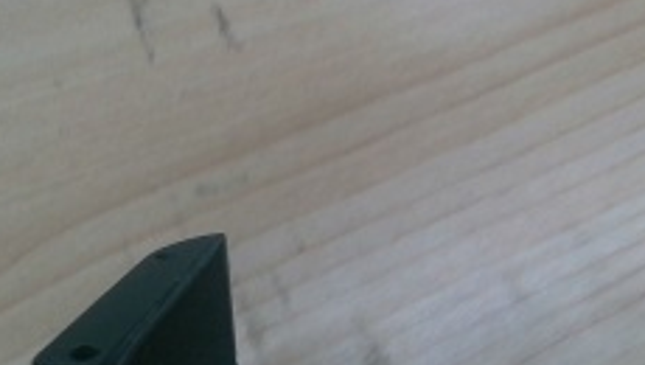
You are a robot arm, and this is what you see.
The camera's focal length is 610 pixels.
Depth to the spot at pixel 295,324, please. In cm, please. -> 13.1 centimeters.
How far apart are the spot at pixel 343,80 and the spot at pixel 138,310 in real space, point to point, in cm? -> Just about 10.0 centimeters.
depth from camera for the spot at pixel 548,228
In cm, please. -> Close to 13.7 centimeters.
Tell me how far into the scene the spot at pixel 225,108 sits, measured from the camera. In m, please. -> Somewhere near 0.162 meters.
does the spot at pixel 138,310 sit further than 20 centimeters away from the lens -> no
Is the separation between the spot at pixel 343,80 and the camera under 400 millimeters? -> yes
